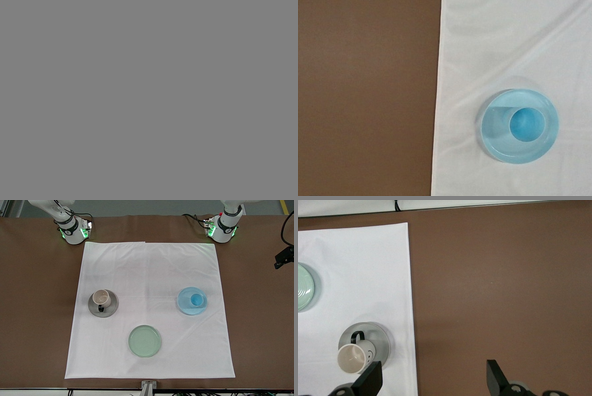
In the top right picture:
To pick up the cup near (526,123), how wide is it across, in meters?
I'd say 0.182 m.

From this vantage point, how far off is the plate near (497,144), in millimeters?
Somewhere near 631 mm.

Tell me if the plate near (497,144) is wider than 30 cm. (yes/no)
no

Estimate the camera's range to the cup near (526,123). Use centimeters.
Around 60.1 cm.

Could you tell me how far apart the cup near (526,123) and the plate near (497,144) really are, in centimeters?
They're about 8.4 cm apart.

